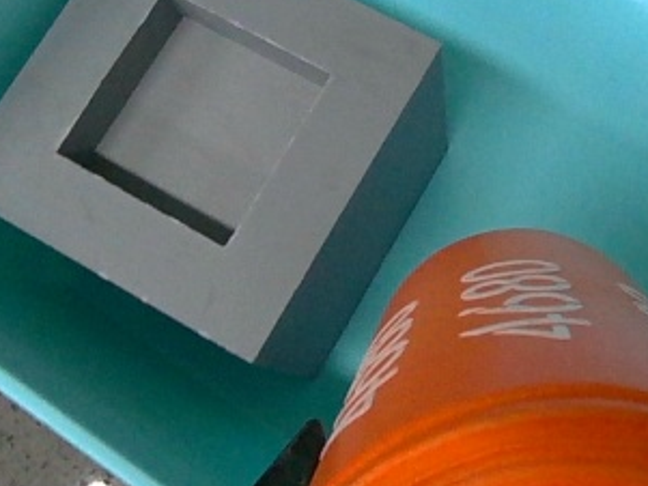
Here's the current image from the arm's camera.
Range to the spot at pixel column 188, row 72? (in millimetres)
234 millimetres from the camera.
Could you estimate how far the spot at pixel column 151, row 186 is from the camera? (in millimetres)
I'd say 227 millimetres.
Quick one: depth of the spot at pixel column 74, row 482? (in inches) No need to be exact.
That's 11 inches.
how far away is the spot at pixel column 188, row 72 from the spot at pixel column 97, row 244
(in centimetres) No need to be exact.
About 5 centimetres.
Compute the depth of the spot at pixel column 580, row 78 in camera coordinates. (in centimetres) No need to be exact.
Depth: 28 centimetres.
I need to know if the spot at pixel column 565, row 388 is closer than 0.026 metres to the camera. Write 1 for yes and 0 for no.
0
